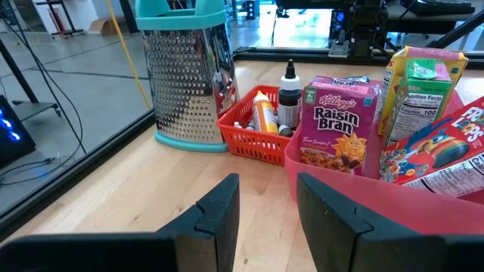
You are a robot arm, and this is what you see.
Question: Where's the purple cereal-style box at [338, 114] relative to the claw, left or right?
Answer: Right

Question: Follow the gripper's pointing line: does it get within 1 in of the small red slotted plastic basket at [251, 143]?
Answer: No

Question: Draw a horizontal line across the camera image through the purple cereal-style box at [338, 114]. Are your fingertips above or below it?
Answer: Below

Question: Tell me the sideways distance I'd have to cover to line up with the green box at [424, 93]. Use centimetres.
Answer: Right by 18.0 cm

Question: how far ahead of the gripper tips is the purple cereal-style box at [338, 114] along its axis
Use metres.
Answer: 0.149 m

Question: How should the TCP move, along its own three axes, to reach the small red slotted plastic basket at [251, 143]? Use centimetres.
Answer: Left by 0.1 cm, down by 6.7 cm, forward by 21.8 cm

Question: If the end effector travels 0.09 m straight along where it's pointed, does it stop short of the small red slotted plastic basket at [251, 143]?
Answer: Yes

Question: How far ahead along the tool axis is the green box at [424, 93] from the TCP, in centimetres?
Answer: 16.1 cm

